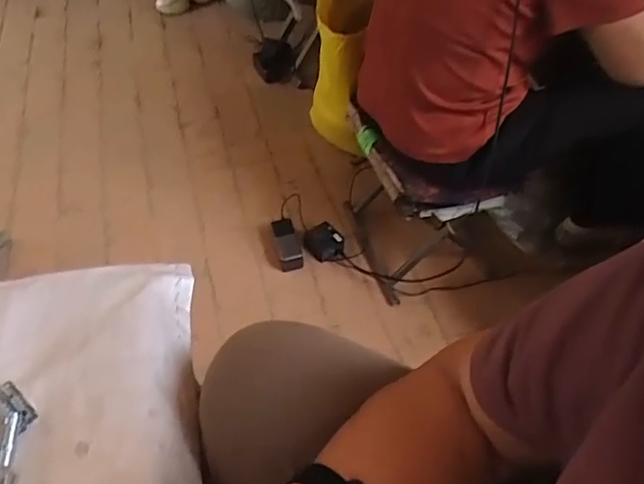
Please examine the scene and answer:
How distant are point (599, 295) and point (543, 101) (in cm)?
81.6

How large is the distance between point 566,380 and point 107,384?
14.73 inches

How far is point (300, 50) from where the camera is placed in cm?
200.9

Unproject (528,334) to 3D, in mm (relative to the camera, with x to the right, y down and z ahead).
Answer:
(130, 58, 362)

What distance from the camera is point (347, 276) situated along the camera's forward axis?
52.48 inches

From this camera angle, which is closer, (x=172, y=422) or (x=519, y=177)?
(x=172, y=422)

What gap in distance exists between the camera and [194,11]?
1.922 metres

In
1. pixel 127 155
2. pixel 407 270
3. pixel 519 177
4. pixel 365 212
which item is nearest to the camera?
pixel 519 177

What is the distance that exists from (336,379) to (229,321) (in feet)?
2.751

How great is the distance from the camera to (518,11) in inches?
34.28

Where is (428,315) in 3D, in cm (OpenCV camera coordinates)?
(23.4, 16.1, 126.6)

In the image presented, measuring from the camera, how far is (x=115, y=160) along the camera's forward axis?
1.627m

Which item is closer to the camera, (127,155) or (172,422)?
(172,422)

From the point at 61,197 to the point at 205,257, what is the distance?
18.52 inches

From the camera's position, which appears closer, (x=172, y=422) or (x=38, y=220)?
(x=172, y=422)

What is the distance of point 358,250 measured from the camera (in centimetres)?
136.2

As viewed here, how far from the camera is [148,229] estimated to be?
1.266 meters

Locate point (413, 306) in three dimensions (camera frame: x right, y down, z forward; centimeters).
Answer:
(20.4, 14.5, 128.6)

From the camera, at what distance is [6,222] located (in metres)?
1.469

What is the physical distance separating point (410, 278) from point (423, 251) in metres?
0.068

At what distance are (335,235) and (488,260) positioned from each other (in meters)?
0.368

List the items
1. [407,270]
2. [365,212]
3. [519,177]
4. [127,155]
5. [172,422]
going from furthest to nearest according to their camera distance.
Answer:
[127,155]
[365,212]
[407,270]
[519,177]
[172,422]

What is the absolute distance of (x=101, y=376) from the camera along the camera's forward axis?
1.668 ft
